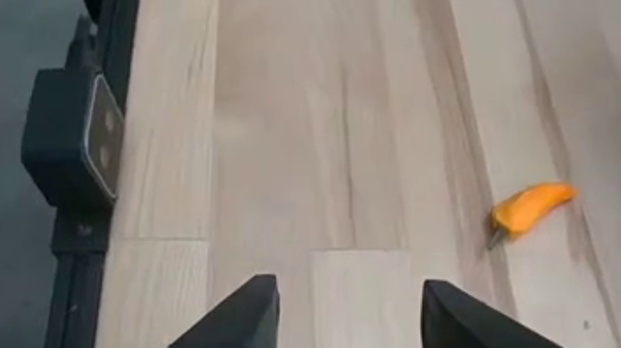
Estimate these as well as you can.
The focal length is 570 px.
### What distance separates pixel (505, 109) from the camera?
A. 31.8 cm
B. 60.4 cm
A

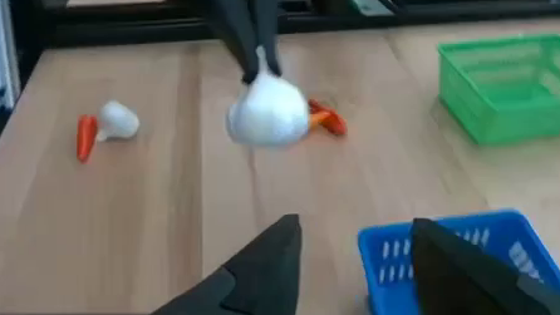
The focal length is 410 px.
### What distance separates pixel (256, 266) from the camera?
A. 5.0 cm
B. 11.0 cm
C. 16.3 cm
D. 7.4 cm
D

